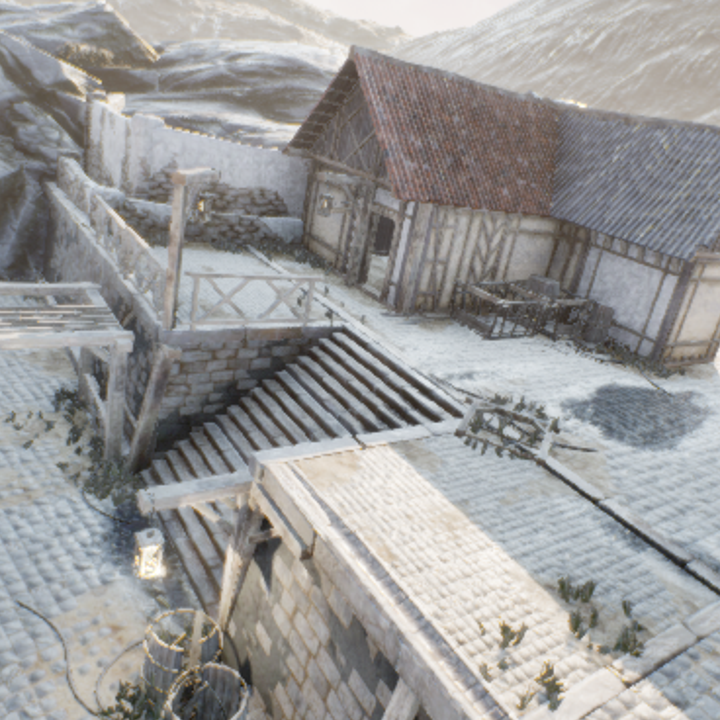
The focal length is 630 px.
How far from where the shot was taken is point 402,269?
15727mm

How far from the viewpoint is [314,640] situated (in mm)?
7838

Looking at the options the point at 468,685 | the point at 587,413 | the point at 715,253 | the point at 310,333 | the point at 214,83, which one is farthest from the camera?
the point at 214,83

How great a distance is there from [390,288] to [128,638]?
32.3ft

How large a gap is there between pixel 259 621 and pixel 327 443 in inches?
102

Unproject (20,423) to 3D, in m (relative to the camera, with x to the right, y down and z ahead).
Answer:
(-7.48, 1.37, 14.42)

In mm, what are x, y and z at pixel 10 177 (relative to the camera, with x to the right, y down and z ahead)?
(-11915, -6329, 21990)

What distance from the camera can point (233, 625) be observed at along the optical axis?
9414mm

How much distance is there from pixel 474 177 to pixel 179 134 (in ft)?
27.7

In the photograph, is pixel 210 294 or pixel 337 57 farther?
pixel 337 57

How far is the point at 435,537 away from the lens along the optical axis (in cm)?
790

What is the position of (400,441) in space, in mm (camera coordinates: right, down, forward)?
(661, 1265, 9942)

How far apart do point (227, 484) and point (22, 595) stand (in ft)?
13.9

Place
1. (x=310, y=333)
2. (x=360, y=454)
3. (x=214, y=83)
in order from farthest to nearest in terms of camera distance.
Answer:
(x=214, y=83), (x=310, y=333), (x=360, y=454)

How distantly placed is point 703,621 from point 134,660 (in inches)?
303

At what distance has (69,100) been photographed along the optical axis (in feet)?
78.0

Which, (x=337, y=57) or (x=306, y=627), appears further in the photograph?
(x=337, y=57)

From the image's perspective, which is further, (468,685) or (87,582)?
(87,582)

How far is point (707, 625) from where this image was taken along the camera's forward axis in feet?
23.6

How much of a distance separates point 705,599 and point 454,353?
7.48m

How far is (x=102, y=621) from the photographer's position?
32.7ft

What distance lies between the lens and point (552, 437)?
11.0m

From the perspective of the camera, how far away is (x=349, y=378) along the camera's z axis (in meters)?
13.1
